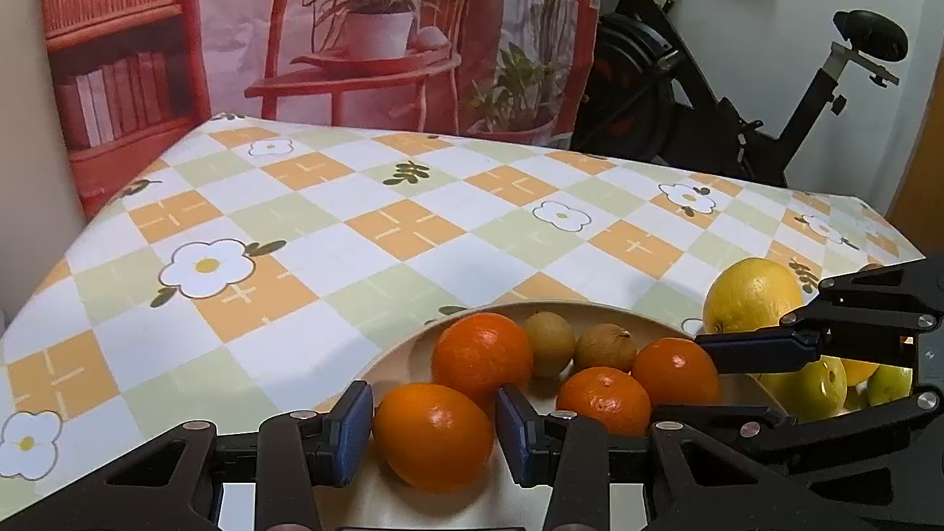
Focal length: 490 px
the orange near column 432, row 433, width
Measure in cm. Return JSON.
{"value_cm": 3.8}

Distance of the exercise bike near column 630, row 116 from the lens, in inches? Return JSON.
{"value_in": 49.8}

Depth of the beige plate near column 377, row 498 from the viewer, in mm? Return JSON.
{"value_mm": 149}

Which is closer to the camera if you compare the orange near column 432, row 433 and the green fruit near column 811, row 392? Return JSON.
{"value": "orange"}

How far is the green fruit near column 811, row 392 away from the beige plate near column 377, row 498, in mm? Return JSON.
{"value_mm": 193}

